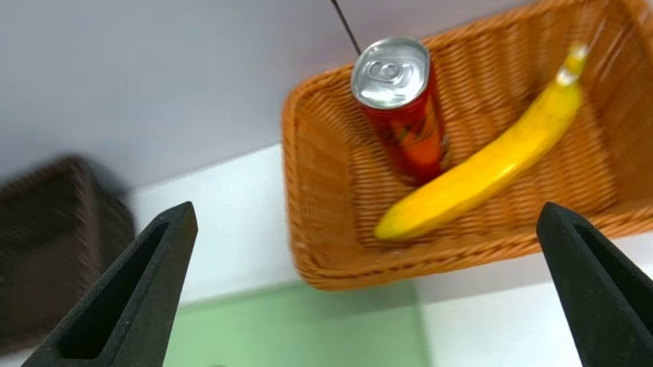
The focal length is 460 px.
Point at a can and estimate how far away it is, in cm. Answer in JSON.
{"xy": [395, 89], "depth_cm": 31.2}
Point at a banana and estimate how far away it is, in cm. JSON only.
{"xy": [439, 202], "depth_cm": 38.4}
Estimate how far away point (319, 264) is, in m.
0.375
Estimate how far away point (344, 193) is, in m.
0.456
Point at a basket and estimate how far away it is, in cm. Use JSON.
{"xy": [12, 253], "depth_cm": 62.3}
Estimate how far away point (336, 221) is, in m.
0.432
